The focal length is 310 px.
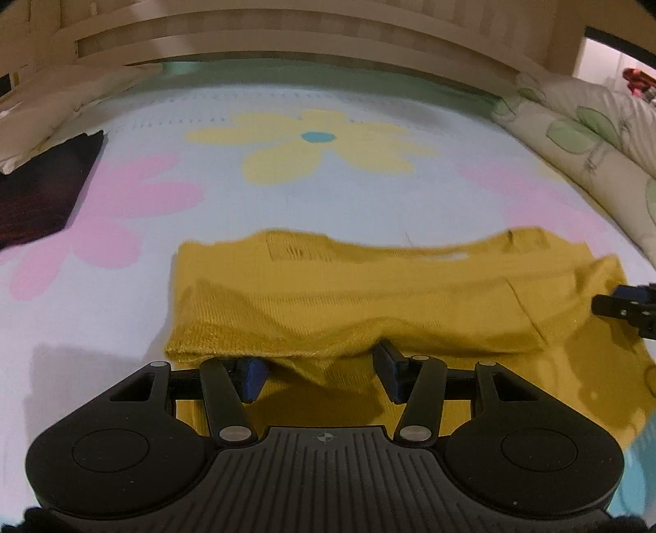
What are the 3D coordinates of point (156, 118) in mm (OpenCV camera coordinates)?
(-282, -274, 382)

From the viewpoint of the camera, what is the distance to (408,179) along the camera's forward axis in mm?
339

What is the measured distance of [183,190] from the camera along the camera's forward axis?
0.263 m

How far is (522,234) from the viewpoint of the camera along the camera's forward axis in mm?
280

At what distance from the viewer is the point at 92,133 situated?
0.336 m

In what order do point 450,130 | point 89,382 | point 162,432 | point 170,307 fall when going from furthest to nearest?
point 450,130 > point 170,307 > point 89,382 > point 162,432

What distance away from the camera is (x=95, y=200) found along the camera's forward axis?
236 mm

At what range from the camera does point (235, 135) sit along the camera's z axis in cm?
35.7

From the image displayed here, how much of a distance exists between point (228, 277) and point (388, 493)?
0.518 feet

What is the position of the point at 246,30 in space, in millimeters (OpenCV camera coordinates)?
(-223, -676, 572)

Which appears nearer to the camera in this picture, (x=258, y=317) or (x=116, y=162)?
(x=258, y=317)

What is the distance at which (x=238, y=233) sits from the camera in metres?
0.235

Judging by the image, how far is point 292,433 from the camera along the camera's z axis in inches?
2.54

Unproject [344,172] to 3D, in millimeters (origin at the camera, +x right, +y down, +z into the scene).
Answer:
(14, -129, 327)

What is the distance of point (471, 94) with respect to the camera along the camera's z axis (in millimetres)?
801

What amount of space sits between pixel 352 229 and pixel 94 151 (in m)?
0.350

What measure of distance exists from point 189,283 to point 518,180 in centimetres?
49.1

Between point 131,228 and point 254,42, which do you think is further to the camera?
point 254,42

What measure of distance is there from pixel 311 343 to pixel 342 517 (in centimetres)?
11.3

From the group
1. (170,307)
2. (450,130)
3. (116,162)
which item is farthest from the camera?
(450,130)

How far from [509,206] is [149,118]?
55.6 centimetres

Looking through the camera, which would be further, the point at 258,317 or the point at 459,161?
the point at 459,161

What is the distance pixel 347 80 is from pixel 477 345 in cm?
74.1
